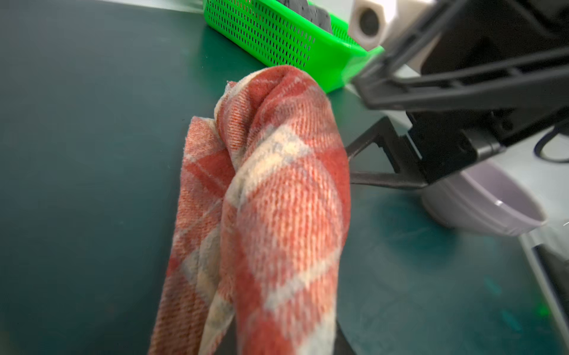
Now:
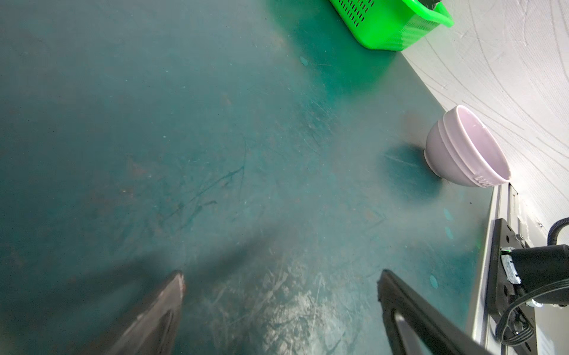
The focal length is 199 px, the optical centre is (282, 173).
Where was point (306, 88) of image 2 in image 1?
hidden
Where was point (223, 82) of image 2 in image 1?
[92, 268]
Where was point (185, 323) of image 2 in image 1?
out of view
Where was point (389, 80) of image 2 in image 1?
[351, 122]
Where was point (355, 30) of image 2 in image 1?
hidden
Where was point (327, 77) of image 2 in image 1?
hidden
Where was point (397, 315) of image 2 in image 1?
on the gripper
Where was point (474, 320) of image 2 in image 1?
out of view
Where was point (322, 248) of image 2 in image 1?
out of view
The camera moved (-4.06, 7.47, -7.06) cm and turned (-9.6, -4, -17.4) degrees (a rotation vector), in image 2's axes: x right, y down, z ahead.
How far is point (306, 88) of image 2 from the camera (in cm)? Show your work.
Same point in image 1: hidden, so can't triangulate
Estimated depth ≈ 23.9 cm
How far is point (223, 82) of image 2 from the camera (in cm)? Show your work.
Same point in image 1: (92, 268)
Lens distortion: small, but non-square pixels can throw off triangulation
Estimated depth ≈ 18.0 cm
